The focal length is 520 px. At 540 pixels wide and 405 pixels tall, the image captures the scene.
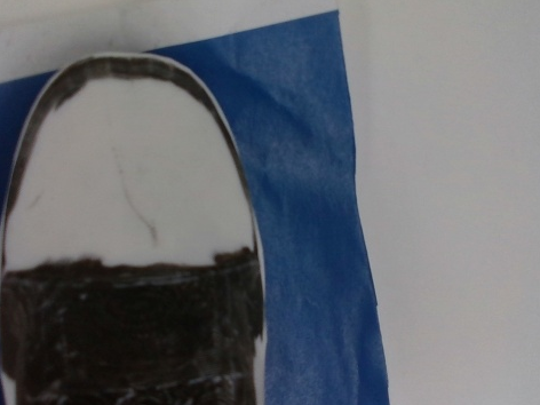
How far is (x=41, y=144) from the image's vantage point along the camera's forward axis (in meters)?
0.10

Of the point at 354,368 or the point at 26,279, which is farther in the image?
the point at 354,368

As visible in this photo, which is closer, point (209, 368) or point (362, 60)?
point (209, 368)

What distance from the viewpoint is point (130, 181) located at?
0.09 m

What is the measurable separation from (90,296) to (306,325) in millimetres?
69

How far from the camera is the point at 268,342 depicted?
0.454 ft

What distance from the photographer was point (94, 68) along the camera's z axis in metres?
0.10

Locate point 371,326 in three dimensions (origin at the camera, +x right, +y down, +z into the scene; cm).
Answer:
(2.8, 3.4, 14.4)

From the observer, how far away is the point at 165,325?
8.7 cm

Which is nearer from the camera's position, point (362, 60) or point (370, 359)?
point (362, 60)

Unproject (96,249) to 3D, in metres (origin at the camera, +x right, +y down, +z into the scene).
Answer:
(-0.030, 0.008, 0.089)

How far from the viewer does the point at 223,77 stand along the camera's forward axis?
11.5 centimetres

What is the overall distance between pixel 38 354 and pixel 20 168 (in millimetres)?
37

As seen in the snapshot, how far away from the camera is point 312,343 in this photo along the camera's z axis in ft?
0.47

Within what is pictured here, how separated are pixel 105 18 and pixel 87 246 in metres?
0.05

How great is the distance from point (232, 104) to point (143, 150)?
2.9cm

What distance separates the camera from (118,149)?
0.09 m
